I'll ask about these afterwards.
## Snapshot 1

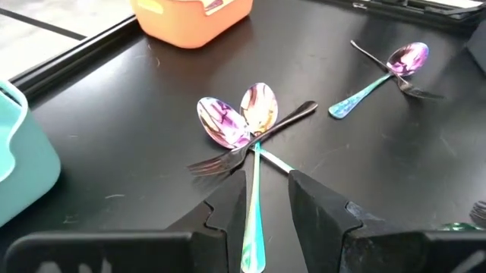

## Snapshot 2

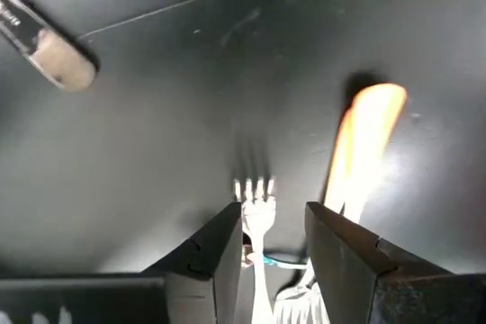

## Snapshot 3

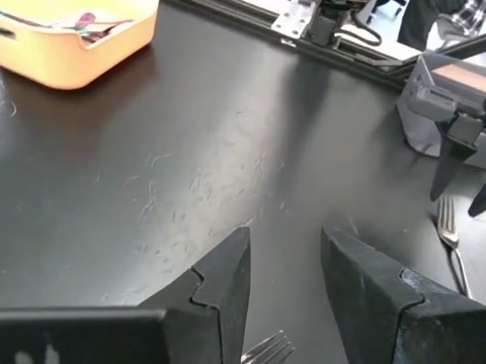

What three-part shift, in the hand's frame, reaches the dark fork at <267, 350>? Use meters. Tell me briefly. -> Estimate: 0.002 m left, 0.151 m down and 0.097 m forward.
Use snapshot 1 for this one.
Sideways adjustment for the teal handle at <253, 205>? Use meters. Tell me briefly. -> 0.004 m left, approximately.
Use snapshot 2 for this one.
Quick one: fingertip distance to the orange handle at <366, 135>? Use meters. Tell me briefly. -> I'd put it at 0.058 m.
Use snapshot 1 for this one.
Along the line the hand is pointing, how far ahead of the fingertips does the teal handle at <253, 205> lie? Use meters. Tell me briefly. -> About 0.089 m, forward only.
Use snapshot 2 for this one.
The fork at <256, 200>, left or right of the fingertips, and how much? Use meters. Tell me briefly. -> 0.005 m left, roughly.
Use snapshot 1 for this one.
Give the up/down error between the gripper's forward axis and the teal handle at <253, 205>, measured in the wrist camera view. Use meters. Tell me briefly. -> Just 0.075 m down.
